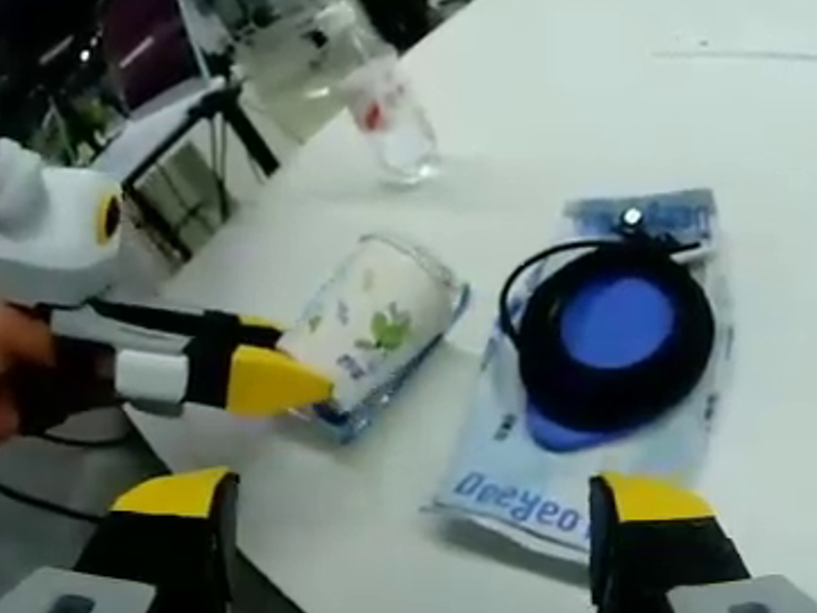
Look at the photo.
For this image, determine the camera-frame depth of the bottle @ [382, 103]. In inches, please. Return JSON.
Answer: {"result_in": 15.5}
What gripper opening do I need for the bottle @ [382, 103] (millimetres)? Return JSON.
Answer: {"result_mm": 57}
